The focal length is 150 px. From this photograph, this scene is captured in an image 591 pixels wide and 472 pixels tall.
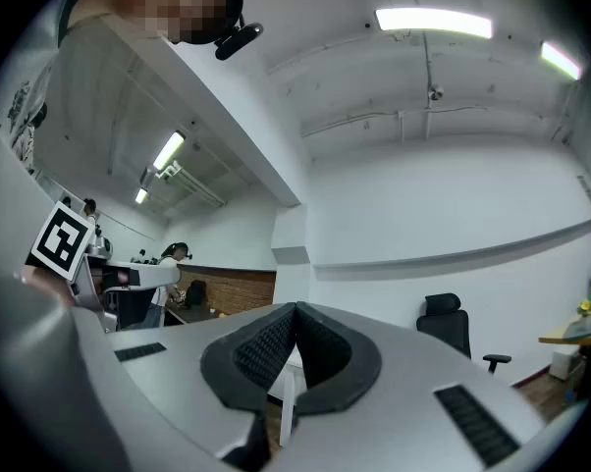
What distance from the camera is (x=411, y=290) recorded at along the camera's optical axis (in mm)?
1112

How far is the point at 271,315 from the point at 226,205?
328.9 cm

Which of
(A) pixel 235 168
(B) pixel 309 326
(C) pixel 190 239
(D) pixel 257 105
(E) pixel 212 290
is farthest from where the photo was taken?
(C) pixel 190 239

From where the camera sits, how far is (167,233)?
4432 mm

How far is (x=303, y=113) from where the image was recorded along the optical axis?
5.602 ft

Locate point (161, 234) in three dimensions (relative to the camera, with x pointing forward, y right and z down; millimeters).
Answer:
(4545, -5109, -29)

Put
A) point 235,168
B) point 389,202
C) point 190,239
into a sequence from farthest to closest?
point 190,239, point 235,168, point 389,202

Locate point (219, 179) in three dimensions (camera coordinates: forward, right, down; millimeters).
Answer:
(2777, -1591, -1179)

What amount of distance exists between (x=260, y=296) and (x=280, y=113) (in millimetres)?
2255

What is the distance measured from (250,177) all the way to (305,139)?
1.318 metres

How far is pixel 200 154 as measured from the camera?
7.661 ft

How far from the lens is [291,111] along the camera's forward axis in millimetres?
1634

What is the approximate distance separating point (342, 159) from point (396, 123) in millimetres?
897

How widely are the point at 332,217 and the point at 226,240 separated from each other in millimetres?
1821

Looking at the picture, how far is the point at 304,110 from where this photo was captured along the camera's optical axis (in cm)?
166.5

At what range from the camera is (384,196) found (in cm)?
143.4

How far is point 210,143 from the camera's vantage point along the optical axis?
82.37 inches

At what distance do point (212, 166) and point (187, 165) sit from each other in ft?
2.052

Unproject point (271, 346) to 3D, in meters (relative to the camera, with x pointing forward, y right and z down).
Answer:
(0.079, -0.015, 0.068)

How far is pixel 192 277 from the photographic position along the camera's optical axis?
2724 millimetres

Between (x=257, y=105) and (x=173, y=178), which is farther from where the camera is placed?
(x=173, y=178)

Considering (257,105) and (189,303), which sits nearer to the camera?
(257,105)
